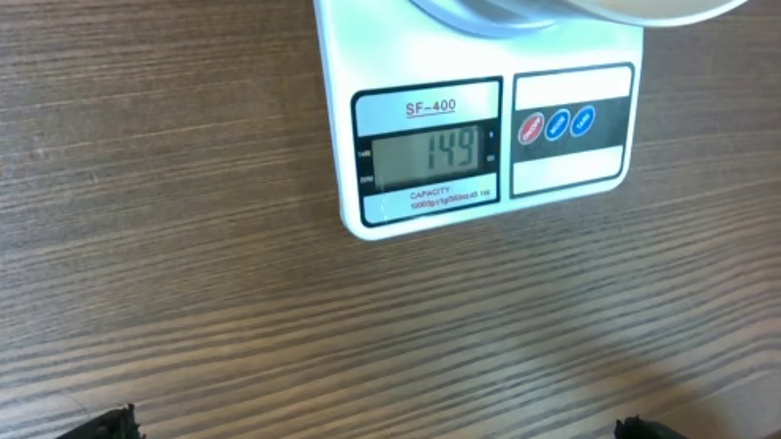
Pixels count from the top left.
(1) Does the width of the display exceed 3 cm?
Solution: no
